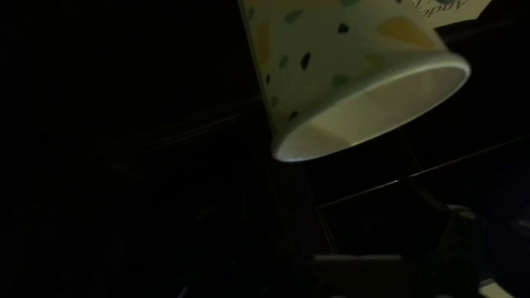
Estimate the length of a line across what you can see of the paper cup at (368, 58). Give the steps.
Physical size ≈ 6.8 cm
Endpoints: (260, 82), (442, 42)
Size in the image = sqrt((442 - 260)^2 + (82 - 42)^2) = 186 px
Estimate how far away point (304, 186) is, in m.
0.328
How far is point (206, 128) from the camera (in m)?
0.358
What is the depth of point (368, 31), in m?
0.102
